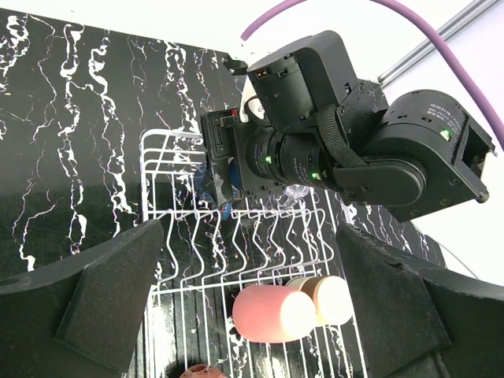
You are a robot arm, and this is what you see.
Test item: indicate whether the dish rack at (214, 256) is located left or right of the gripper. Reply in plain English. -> Left for the dish rack.
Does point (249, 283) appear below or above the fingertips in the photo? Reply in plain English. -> Point (249, 283) appears below the fingertips in the photo.
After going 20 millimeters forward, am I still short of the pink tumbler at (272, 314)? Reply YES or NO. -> YES
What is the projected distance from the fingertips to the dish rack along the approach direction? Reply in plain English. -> Roughly 150 millimeters ahead of the tips.
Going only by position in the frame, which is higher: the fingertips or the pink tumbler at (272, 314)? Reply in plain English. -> In the frame, the fingertips appear higher than the pink tumbler at (272, 314).
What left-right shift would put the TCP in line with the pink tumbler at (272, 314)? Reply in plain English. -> My estimate is 24 millimeters to the right.
